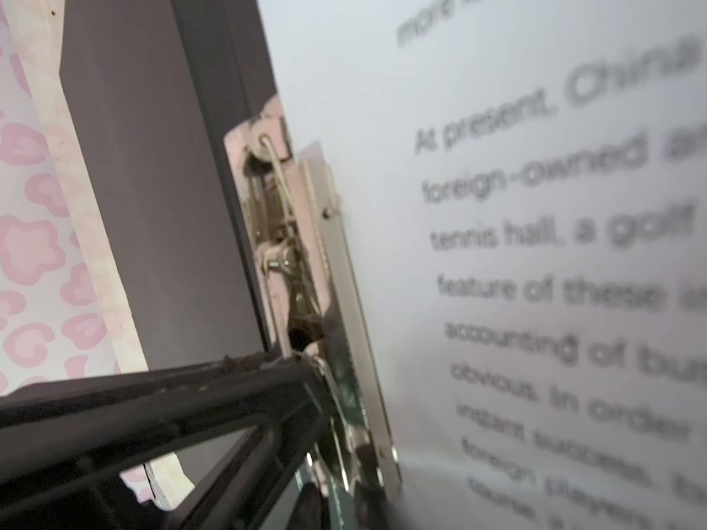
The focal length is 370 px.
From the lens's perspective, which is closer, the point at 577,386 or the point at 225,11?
the point at 577,386

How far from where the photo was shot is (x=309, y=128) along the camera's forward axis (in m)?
0.069

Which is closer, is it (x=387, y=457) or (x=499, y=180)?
(x=499, y=180)

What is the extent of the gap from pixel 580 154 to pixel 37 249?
2.186 ft

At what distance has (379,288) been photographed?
0.214ft

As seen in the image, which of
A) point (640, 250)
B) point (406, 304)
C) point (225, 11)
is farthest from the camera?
point (225, 11)

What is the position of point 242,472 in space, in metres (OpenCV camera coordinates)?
(-0.028, 0.049, 0.088)

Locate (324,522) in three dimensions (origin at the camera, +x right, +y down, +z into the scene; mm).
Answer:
(-8, 67, 97)

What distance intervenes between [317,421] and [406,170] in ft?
0.208

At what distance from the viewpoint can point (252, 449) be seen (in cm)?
8.8

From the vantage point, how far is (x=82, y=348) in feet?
1.788

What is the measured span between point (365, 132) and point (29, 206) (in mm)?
638

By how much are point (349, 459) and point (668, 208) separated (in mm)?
80

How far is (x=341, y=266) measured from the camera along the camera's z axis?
0.071 meters

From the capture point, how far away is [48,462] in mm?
63

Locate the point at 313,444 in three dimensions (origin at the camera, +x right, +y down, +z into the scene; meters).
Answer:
(-0.010, 0.043, 0.091)

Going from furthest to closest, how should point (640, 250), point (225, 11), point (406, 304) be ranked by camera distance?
1. point (225, 11)
2. point (406, 304)
3. point (640, 250)

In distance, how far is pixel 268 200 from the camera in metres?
0.087

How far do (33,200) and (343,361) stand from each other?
62.9cm

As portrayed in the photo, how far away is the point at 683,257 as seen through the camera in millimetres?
38

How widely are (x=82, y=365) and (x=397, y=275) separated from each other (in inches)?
26.10

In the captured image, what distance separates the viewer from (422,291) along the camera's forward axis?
0.058m
